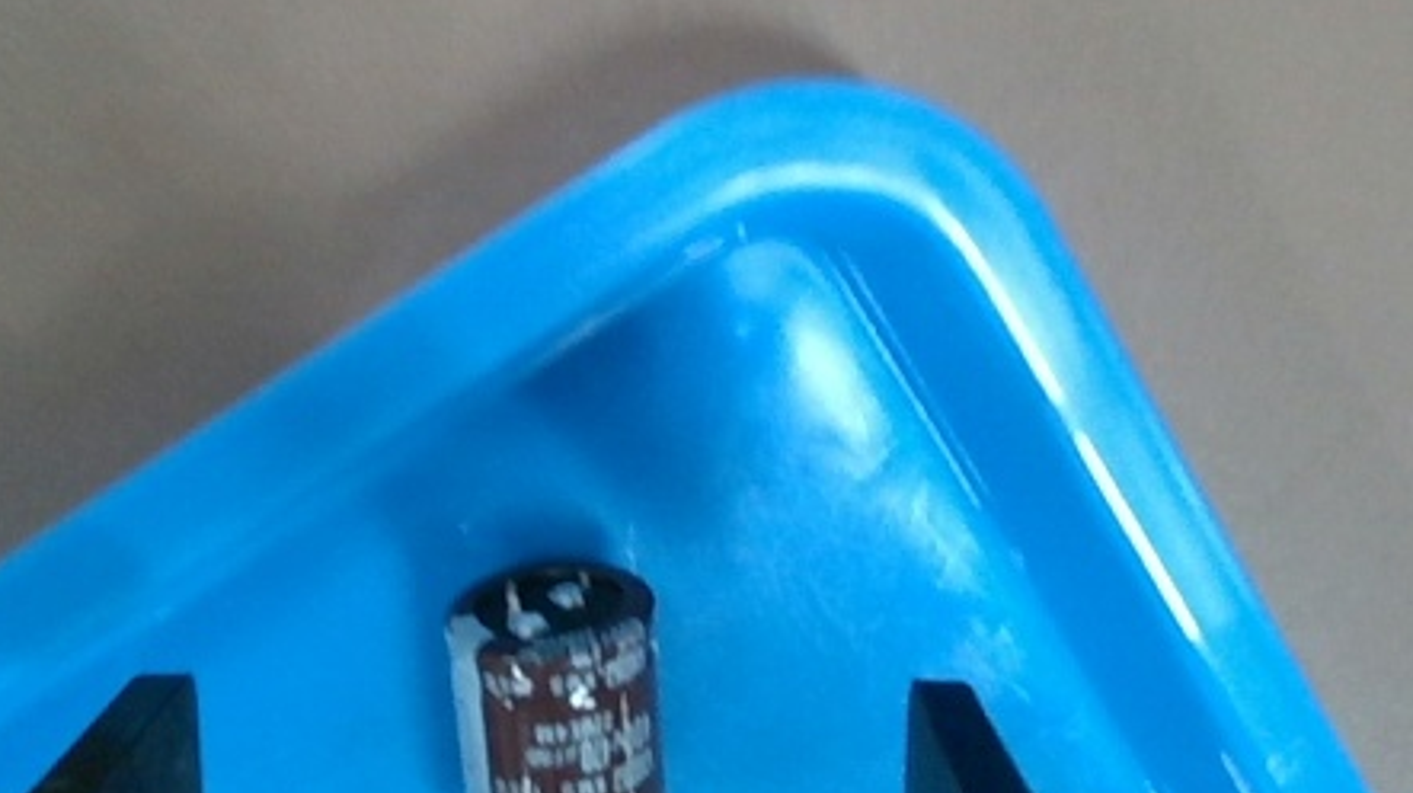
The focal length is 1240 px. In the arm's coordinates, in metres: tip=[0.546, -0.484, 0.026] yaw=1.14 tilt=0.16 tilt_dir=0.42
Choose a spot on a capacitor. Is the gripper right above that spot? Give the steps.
Capacitor: at (557, 756)
Where the gripper would land: (550, 731)
Offset right in the image ≈ 0.001 m
Offset up in the image ≈ -0.004 m
Image right, in the arm's axes = (cos(yaw), sin(yaw)) = (cos(1.14), sin(1.14)) = (0.418, 0.909)
Image up, in the arm's axes = (-sin(yaw), cos(yaw)) = (-0.909, 0.418)
Move = offset right · image right + offset up · image up = 0.001 · (0.418, 0.909) + (-0.004) · (-0.909, 0.418) = (0.004, -0.001) m
Target = tip + move = (0.546, -0.484) + (0.004, -0.001) = (0.550, -0.485) m
Length of the move = √(0.004² + (-0.001)²) = 0.004 m
Lined up (within 0.02 m)? 0.004 < 0.02, so yes
